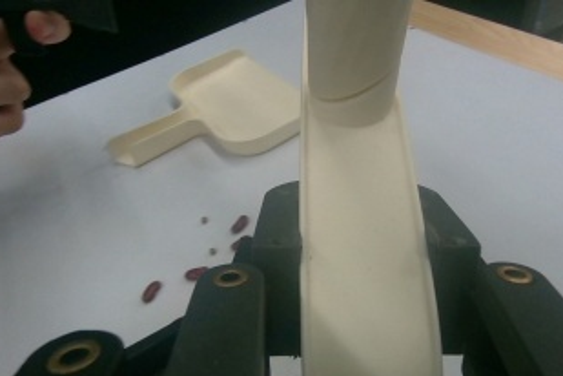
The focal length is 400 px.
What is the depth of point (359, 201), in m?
0.087
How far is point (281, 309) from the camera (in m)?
0.079
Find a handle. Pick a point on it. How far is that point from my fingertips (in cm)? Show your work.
Where the fingertips would meet: pixel (351, 242), depth ≈ 11.2 cm
Handle: pixel (137, 146), depth ≈ 34.8 cm
Forward = object depth − fingertip depth = 34.8 − 11.2 = 23.6 cm
Right of the fingertips ≈ -17.0 cm
Down from the fingertips ≈ -7.0 cm
Total distance = √(forward² + right² + down²) = √(23.6² + (-17.0)² + (-7.0)²) = 29.9 cm
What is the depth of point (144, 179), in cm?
34.7
